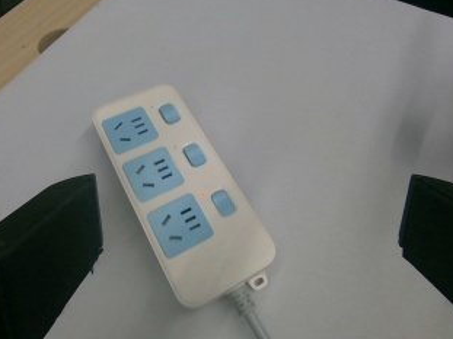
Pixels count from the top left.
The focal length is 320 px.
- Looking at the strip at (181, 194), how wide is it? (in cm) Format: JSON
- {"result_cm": 7.0}
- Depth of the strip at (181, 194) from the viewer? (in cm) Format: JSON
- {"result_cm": 21.8}
